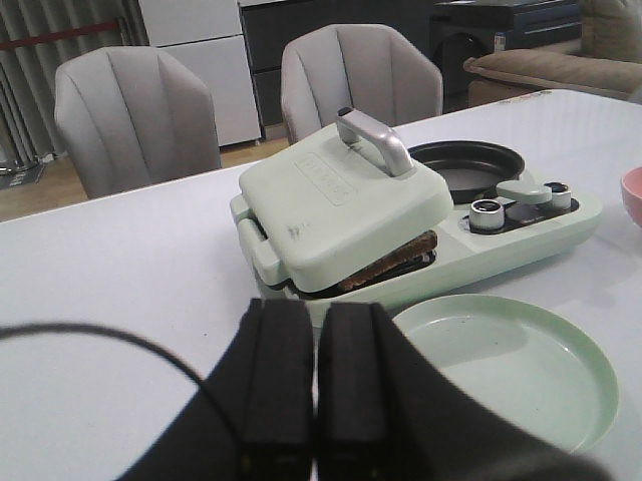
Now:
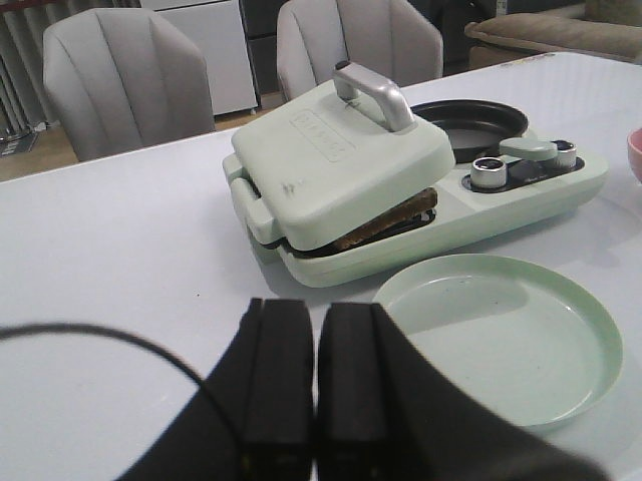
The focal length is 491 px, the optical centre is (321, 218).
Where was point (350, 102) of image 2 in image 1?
[352, 146]
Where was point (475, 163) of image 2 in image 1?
[474, 205]
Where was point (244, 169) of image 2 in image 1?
[250, 211]
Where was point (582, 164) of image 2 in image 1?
[577, 206]
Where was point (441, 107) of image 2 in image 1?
[441, 148]
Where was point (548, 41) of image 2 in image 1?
[546, 76]
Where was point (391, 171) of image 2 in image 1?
[392, 216]
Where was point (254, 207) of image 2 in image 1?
[260, 249]
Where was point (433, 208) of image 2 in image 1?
[434, 250]
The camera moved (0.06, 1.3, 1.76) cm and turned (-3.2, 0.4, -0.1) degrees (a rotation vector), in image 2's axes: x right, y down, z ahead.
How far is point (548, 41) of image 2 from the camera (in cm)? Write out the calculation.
Same point in image 1: (546, 76)
Lens distortion: small
Without the rotation = (546, 76) rotated by (3.2, -0.4, 0.1) degrees = (546, 47)
Shift in y = 47 − 41 = 6 px, too small to triangulate
Depth ≈ 161.5 cm
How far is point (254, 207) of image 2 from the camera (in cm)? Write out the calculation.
Same point in image 1: (260, 249)
Lens distortion: small
Without the rotation = (260, 249) rotated by (3.2, -0.4, 0.1) degrees = (257, 221)
Shift in y = 221 − 207 = 14 px
Pixels from centre = 221 − 218 = 3 px
Depth = (focal length × move down − pixels from centre × move ahead) ÷ shift = (491 × 1.3 − 3 × 1.76) ÷ 14 = (638.3 − 5.28) ÷ 14 = 633.02 ÷ 14 = 45.2 cm
